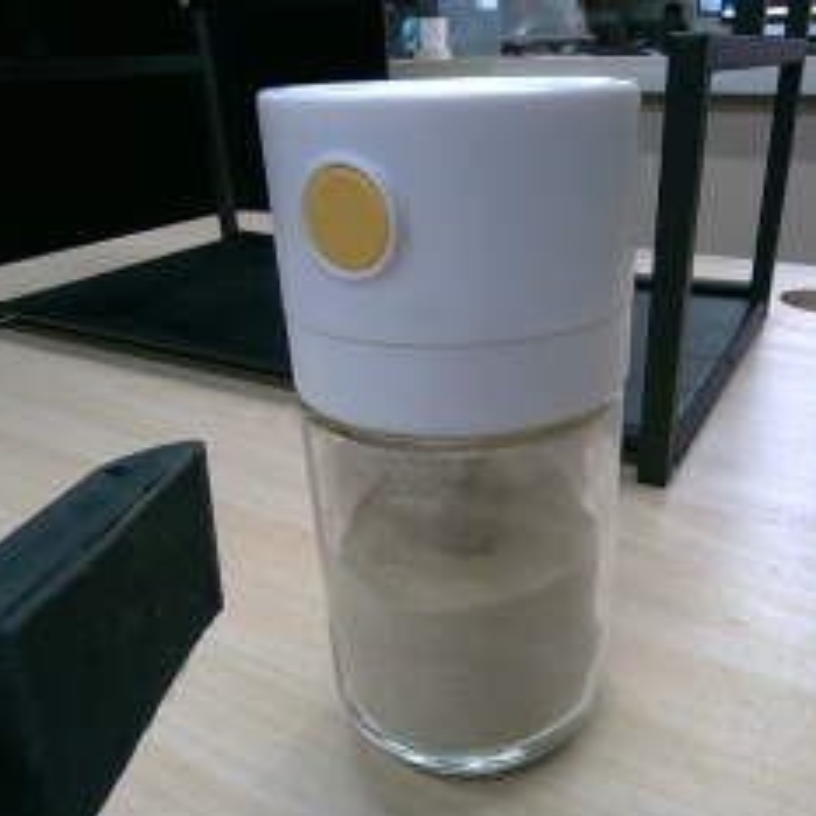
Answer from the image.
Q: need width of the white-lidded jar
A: Approximately 51 millimeters.
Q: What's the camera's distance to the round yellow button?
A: Roughly 101 millimeters.
